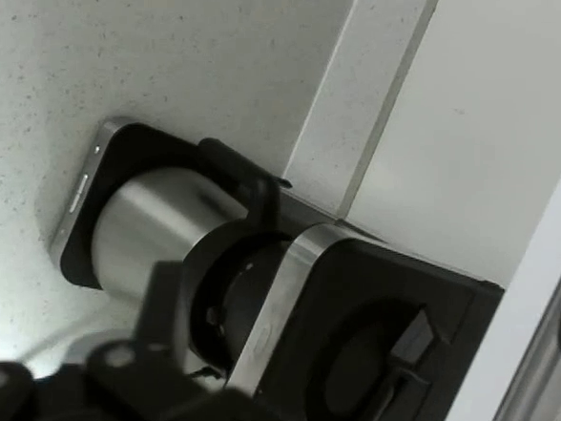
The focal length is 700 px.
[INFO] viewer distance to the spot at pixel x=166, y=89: 74 cm
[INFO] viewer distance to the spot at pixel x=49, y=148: 67 cm
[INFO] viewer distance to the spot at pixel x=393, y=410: 55 cm
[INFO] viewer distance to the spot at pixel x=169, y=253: 61 cm
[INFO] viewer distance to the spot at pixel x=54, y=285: 73 cm
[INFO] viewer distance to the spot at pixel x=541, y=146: 70 cm
